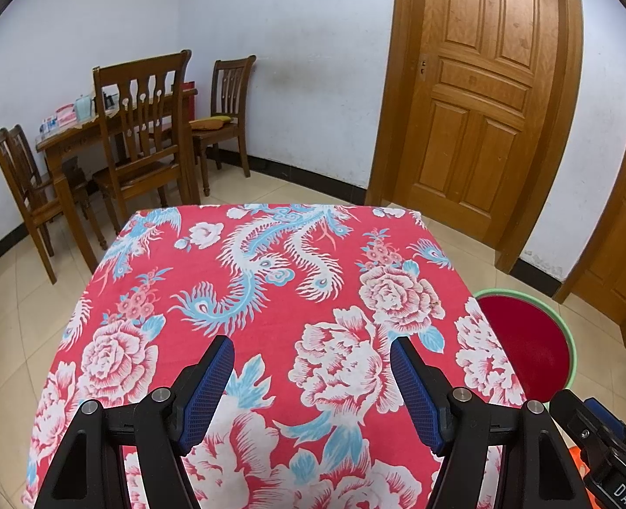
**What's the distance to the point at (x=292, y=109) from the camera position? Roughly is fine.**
Close to 62in.

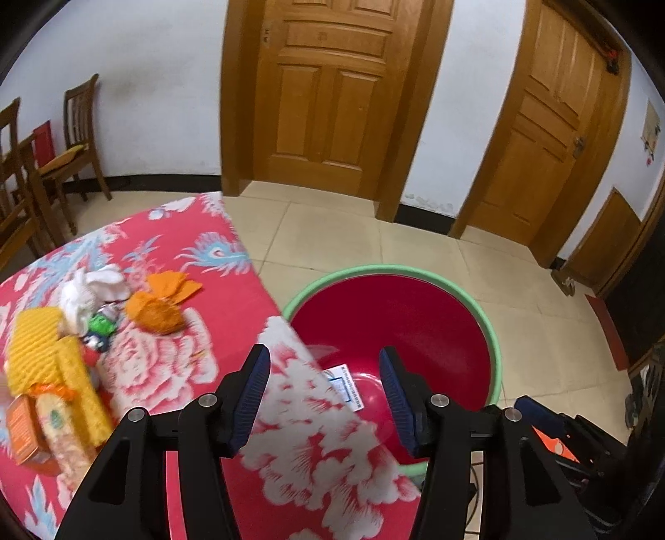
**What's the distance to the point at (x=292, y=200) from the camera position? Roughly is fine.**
Close to 54in.

